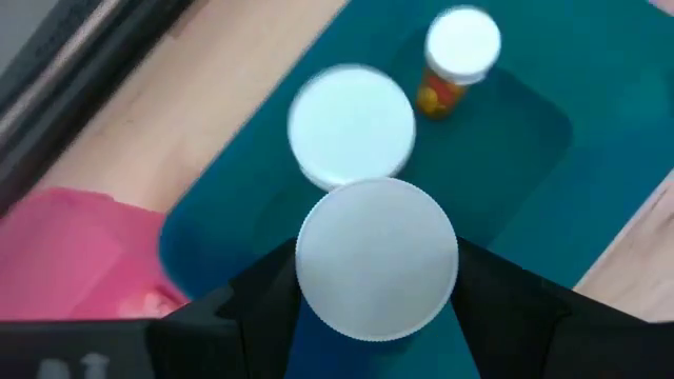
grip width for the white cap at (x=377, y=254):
4.3 cm
